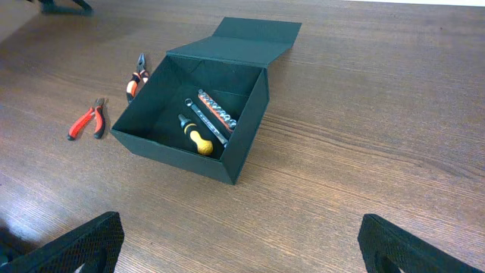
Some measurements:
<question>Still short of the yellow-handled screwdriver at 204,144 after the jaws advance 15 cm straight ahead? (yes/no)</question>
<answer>Yes</answer>
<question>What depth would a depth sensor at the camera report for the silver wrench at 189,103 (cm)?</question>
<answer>~48.1 cm</answer>
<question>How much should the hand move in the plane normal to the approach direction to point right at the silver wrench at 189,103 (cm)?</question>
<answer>10.2 cm to the left, 7.2 cm down</answer>
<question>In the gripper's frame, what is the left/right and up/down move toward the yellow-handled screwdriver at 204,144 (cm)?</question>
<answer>5.9 cm to the left, 10.7 cm down</answer>
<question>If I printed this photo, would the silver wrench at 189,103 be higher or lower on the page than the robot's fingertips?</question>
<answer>Higher</answer>
